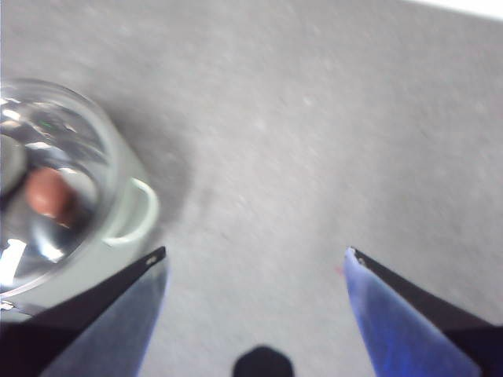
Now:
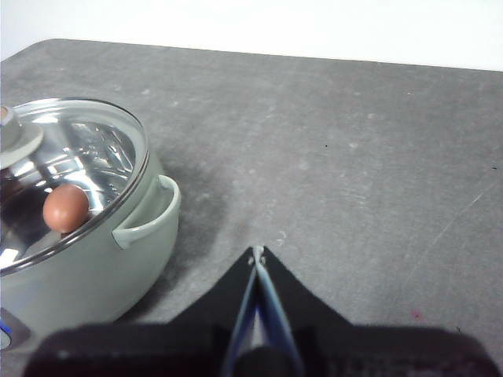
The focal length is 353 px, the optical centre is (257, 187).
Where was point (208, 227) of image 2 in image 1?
[176, 190]
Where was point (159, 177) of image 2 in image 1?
[132, 180]
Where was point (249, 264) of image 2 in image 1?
on the gripper
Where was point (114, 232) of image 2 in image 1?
[106, 241]
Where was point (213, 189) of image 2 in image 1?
[177, 149]
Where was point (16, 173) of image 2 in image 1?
out of view
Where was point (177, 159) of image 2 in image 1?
[137, 111]
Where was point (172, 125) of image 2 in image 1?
[125, 63]
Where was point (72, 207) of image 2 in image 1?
[55, 196]
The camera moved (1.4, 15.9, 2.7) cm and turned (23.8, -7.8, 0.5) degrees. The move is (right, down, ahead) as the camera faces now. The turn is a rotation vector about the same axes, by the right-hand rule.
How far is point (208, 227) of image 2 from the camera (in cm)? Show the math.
In image 1: (176, 190)
Lens distortion: small
Corrected for the turn = (176, 190) rotated by (-23.8, 7.8, -0.5) degrees = (221, 345)
Disparity in y = 345 - 227 = 118 px
Pixels from centre = 345 - 187 = 158 px
Depth = (focal length · move down - pixels from centre · move ahead) / disparity = (353 · 15.9 - 158 · 2.7) / 118 = (5612.7 - 426.6) / 118 = 5186.1 / 118 = 44.0 cm
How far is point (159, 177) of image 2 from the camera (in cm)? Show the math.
In image 1: (132, 180)
Lens distortion: small
Corrected for the turn = (132, 180) rotated by (-23.8, 7.8, -0.5) degrees = (177, 333)
Disparity in y = 333 - 177 = 156 px
Pixels from centre = 333 - 187 = 146 px
Depth = (focal length · move down - pixels from centre · move ahead) / disparity = (353 · 15.9 - 146 · 2.7) / 156 = (5612.7 - 394.2) / 156 = 5218.5 / 156 = 33.5 cm
